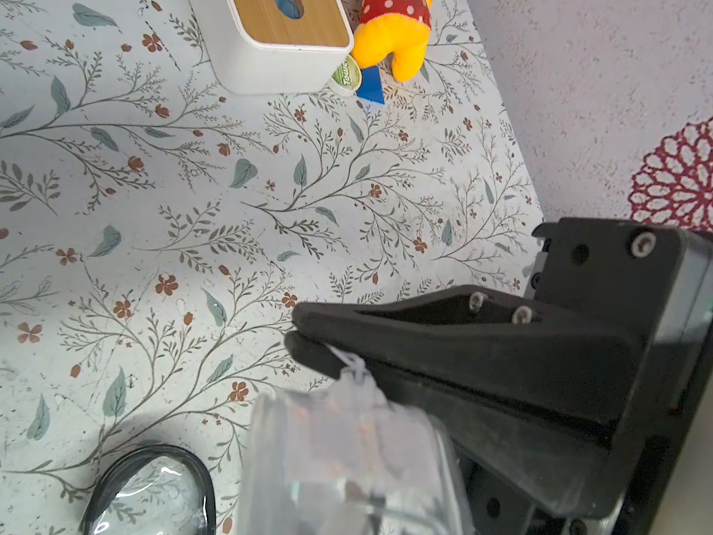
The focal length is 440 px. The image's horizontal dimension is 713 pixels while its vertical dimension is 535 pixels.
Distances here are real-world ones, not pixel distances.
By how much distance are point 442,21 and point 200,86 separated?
38.0 centimetres

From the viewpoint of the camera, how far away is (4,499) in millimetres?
241

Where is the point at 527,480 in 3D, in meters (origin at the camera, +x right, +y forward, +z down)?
(0.038, 0.096, 0.045)

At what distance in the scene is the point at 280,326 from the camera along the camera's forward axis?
1.206ft

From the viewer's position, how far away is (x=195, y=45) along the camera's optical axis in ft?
1.320

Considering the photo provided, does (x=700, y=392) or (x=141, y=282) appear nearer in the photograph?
(x=700, y=392)

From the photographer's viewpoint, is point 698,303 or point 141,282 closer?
point 698,303

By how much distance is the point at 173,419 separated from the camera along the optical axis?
302 millimetres

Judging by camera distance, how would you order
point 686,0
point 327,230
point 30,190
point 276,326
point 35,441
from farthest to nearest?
point 686,0
point 327,230
point 276,326
point 30,190
point 35,441

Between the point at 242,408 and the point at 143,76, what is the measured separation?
10.40 inches

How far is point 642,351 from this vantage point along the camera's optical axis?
9.4 centimetres

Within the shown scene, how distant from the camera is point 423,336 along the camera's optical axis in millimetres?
117

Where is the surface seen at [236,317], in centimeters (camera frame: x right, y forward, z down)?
(-9.8, 35.0, 3.9)

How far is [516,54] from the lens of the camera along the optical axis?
0.727 meters

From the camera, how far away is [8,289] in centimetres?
27.3

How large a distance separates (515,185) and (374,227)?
0.262 metres

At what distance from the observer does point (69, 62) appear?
337 mm

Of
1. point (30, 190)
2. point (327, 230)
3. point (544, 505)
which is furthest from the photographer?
point (327, 230)

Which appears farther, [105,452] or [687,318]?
[105,452]

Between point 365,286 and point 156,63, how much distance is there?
0.828 ft

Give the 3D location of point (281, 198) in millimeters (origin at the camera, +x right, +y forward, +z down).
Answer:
(-70, 405, -57)

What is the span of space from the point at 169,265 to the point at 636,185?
626mm

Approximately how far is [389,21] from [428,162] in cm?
14.3
